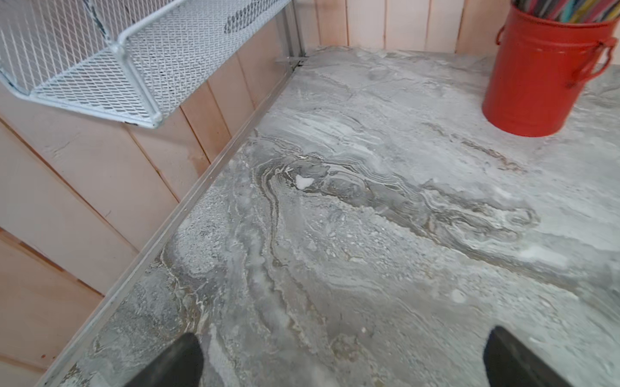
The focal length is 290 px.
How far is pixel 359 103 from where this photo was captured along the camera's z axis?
15.38 inches

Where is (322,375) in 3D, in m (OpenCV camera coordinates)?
(0.010, 0.116, 0.204)

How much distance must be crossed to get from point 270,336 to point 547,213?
257 millimetres

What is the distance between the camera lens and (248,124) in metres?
0.488

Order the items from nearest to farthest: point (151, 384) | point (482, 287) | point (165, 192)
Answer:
point (151, 384) → point (482, 287) → point (165, 192)

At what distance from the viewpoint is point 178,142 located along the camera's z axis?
0.377 meters

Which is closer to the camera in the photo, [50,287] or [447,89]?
[50,287]

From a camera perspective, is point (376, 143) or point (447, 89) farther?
point (447, 89)

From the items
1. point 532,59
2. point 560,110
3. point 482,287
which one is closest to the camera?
point 482,287

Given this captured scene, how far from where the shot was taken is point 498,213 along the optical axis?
250 millimetres

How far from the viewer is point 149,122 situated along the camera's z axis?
17.8 centimetres

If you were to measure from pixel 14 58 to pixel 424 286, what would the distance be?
320 millimetres

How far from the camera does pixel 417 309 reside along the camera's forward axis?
216 millimetres

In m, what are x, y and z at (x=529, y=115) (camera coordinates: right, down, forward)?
(0.237, -0.078, 0.283)

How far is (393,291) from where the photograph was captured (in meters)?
0.227

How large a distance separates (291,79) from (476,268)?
0.369 meters

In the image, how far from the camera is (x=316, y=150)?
1.132 ft

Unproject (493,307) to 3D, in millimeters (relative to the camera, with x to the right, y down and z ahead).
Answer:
(137, 80, 205)

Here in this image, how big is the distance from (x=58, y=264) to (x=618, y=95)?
629 millimetres

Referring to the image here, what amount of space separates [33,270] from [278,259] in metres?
0.199

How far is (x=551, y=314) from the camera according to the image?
194mm

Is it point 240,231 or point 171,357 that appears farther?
point 240,231

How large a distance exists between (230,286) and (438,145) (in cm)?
25.4
